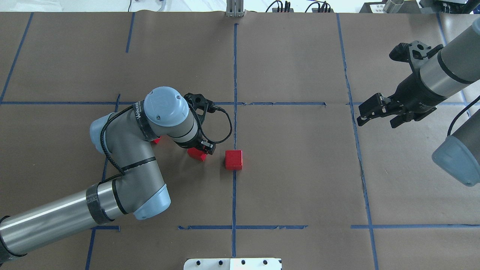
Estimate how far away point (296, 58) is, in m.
0.97
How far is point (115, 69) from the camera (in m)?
0.94
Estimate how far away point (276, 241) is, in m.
0.74
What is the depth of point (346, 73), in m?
0.94
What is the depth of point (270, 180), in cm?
80.4
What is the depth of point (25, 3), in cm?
116.8
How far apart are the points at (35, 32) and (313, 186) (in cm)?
115.8
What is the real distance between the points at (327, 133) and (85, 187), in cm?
77.4
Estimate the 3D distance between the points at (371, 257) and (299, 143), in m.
0.38
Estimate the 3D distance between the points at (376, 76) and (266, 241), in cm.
68.6
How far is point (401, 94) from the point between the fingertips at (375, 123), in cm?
12.8
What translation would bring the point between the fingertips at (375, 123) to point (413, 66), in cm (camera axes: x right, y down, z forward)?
-0.4, -10.0, -14.5
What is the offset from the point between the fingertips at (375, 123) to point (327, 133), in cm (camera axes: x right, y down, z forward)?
-3.9, 2.2, 23.1
